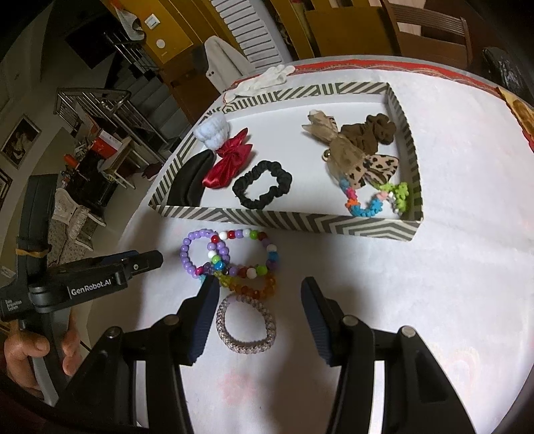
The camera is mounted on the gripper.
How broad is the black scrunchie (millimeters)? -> 62 mm
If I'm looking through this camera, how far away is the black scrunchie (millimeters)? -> 216 mm
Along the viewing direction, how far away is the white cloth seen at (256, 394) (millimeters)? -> 135 mm
